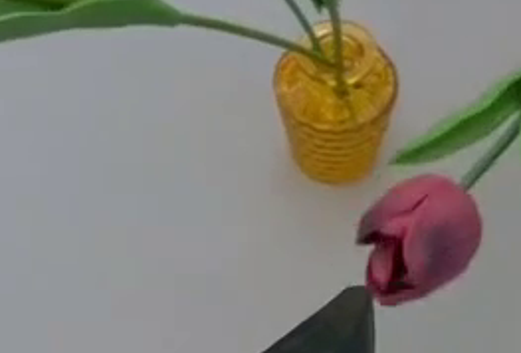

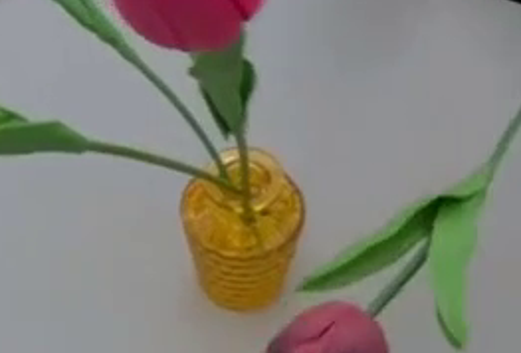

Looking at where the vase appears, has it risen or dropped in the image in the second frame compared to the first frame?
Dropped
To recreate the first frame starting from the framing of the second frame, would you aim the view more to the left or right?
Left
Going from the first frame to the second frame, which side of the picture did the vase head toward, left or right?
Left
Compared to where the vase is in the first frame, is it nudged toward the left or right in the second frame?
Left
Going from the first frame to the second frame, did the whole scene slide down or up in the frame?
Down
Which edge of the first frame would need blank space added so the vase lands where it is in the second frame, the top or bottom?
Top
